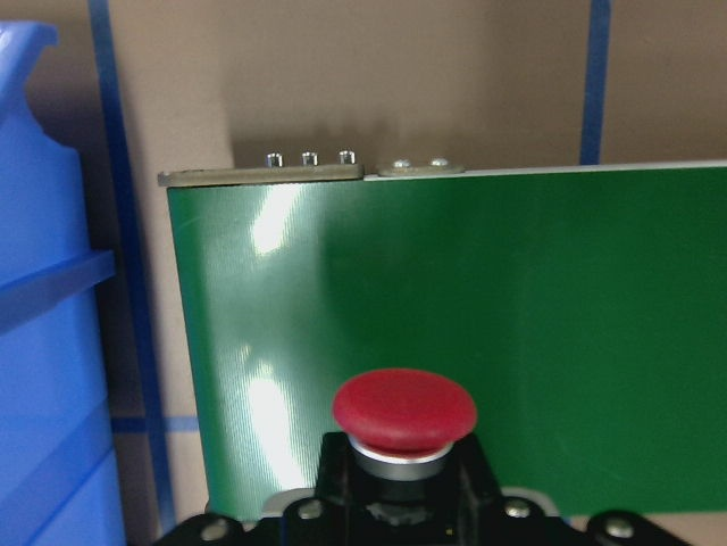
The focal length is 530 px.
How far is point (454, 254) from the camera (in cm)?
20.9
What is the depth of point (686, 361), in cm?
21.8
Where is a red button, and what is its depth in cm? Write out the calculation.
Position in the image: (404, 412)
Edge pixels: (333, 412), (476, 412)
Apparent size = 476 - 333 = 143 px
True size: about 4.0 cm
Depth = focal length * true size / apparent size = 530 * 4.0 / 143 = 14.8 cm
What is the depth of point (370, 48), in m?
0.255
